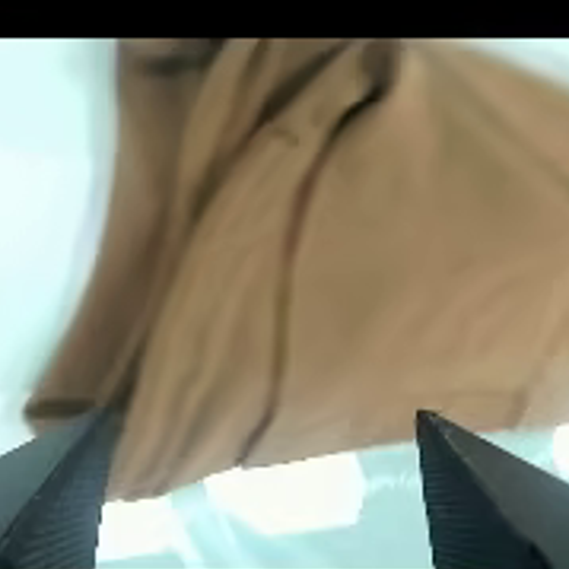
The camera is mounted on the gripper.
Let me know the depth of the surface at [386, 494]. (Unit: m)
0.394 m
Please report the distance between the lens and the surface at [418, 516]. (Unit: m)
0.415 m
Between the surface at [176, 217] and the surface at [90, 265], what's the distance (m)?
0.034 m
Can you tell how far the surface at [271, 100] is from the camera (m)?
0.276 m
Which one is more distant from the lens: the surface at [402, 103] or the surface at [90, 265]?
the surface at [402, 103]
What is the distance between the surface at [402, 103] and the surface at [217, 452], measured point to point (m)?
0.163 m
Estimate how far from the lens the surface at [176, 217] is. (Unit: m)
0.270 m
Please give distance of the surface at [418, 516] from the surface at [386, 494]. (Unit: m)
0.035 m
